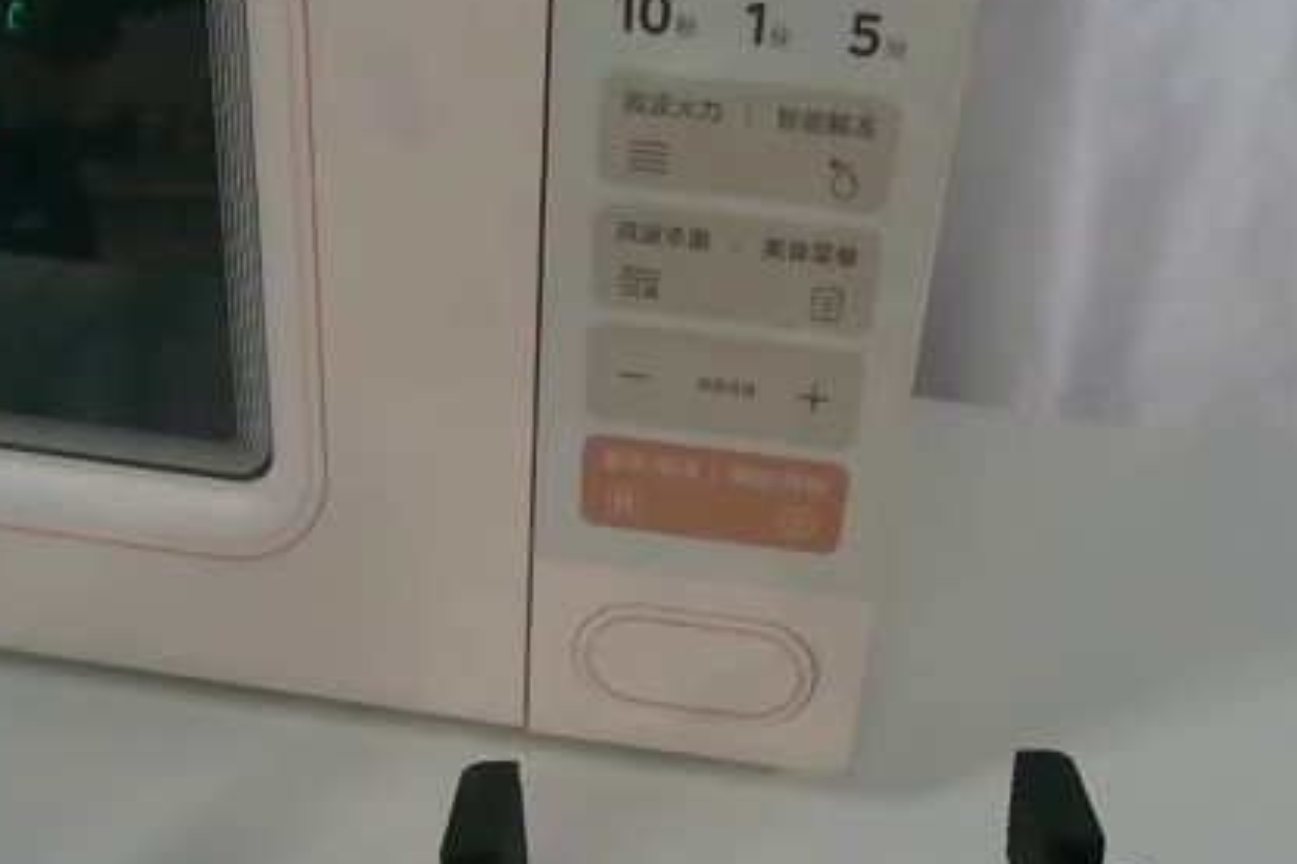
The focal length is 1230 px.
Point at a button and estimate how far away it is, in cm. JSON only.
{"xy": [643, 656], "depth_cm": 29.4}
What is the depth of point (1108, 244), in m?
0.593
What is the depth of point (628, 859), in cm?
29.0
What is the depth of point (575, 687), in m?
0.300
